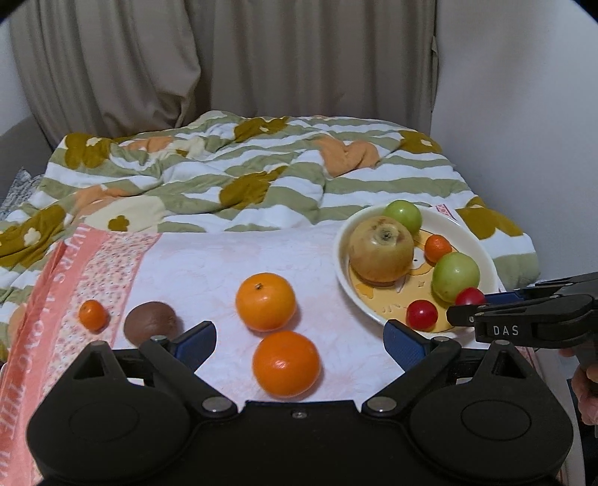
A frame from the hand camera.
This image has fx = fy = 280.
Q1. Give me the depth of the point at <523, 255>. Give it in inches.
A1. Approx. 18.0 inches.

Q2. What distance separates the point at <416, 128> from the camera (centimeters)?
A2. Approx. 123.2 centimeters.

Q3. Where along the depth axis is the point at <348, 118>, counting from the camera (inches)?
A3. Approx. 45.6 inches.

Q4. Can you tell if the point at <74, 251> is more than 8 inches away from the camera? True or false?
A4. True.

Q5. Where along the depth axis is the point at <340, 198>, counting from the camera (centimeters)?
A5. Approx. 75.1 centimeters.

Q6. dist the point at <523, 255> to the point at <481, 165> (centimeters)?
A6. Approx. 57.7 centimeters.

